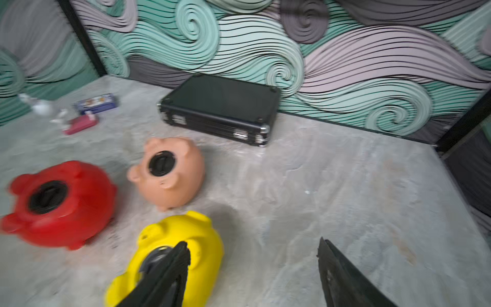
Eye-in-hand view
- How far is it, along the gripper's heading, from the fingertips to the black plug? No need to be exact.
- 175 millimetres.
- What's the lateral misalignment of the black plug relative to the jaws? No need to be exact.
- 142 millimetres left.
